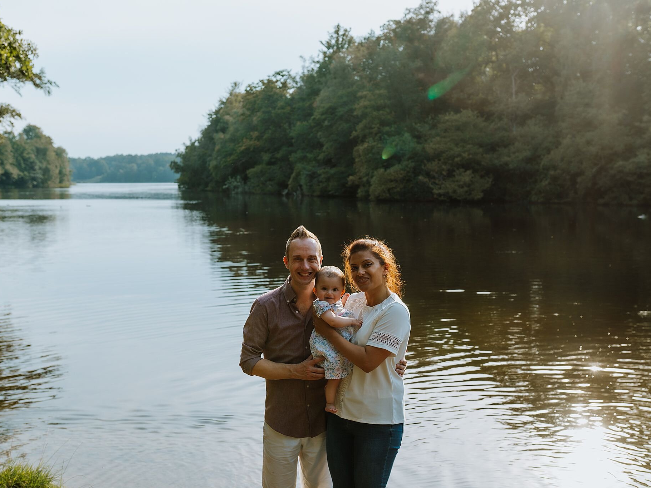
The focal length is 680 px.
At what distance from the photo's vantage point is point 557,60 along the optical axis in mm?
40911

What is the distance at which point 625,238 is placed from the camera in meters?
19.9

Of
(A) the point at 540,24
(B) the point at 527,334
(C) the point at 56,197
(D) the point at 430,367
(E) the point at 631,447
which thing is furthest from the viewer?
(C) the point at 56,197

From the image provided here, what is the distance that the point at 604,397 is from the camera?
643 centimetres

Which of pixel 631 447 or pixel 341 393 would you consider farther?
pixel 631 447

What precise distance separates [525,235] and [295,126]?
38215 mm

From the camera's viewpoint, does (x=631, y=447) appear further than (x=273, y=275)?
No

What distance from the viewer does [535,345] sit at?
8.29 meters

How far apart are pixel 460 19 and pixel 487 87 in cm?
576

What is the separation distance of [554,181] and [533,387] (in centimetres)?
3524

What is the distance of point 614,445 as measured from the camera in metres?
5.33

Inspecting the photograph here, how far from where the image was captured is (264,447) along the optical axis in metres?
3.39

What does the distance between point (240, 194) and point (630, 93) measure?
123 feet

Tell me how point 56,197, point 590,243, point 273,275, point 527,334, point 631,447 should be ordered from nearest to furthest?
point 631,447 → point 527,334 → point 273,275 → point 590,243 → point 56,197

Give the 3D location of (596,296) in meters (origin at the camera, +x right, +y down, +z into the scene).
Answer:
(4.50, 0.87, 11.34)

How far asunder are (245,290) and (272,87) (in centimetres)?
5319

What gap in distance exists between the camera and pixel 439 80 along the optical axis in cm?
4687

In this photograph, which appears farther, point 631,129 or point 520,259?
point 631,129

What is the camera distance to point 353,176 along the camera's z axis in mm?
48367

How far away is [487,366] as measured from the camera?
747cm

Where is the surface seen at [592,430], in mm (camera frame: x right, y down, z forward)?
(2200, 1535, 5628)

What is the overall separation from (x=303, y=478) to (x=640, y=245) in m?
17.2

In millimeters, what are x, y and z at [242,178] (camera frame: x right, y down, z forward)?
(-8263, -6539, 68035)
